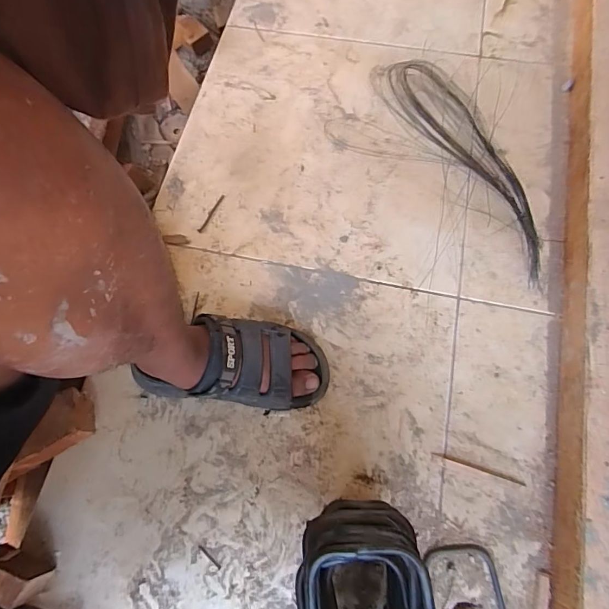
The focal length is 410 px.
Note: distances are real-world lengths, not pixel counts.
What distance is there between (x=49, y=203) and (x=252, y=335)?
383 millimetres

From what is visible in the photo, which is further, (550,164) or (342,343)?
(550,164)

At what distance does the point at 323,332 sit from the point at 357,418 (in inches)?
5.04

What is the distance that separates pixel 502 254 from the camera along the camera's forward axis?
2.081 feet

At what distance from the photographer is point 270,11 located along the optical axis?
84.3 centimetres

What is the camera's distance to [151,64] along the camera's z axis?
8.75 inches

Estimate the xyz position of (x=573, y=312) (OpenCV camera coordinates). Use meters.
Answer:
(0.358, 0.011, 0.567)

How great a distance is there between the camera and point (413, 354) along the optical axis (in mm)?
585

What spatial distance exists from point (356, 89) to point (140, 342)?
2.130ft

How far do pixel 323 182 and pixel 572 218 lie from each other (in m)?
0.384

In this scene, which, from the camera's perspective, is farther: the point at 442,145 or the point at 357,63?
the point at 357,63

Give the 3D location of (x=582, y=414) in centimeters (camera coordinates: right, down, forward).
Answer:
(32.6, 12.9, 50.0)

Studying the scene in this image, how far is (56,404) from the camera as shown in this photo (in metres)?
0.501

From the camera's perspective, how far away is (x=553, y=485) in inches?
20.56

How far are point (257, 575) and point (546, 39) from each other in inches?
39.97

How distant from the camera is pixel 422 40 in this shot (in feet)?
2.634

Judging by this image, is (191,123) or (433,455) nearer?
(433,455)

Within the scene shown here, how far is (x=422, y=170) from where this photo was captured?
0.685m

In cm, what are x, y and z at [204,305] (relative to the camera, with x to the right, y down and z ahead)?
(-15.0, 0.1, 61.4)

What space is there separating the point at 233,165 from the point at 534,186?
0.494 m

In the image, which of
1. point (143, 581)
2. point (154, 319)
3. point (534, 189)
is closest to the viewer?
point (154, 319)

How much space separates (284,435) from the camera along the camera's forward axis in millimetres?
547

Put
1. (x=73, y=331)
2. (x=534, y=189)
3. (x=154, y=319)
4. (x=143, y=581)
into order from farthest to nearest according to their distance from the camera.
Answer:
(x=534, y=189) → (x=143, y=581) → (x=154, y=319) → (x=73, y=331)
